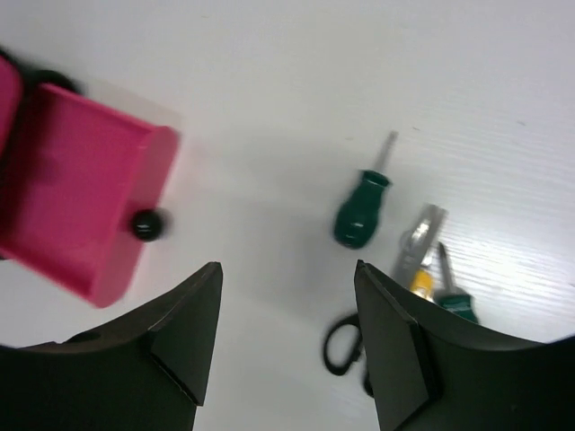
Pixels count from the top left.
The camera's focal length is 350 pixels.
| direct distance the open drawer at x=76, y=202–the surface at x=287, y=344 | 0.25 meters. |
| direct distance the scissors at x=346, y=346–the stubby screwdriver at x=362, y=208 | 0.11 meters. |
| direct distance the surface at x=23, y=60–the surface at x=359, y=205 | 0.42 meters. |
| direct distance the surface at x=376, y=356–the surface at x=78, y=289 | 0.31 meters. |
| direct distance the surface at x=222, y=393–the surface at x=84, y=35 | 0.39 meters. |
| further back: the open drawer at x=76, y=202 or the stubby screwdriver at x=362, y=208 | The open drawer. |
